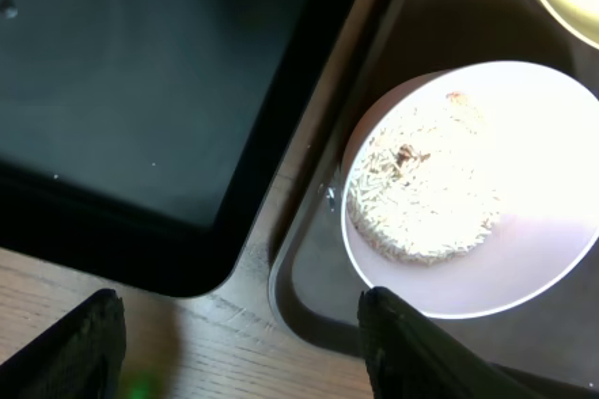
Which way should the end effector shift to line up with the black tray seen at (67, 132), left or right?
left
Do you know how far the fingertips are from the white bowl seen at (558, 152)?
19.4 cm
How far must the jaws travel forward to reach the level of the black tray seen at (67, 132)?
13.1 cm
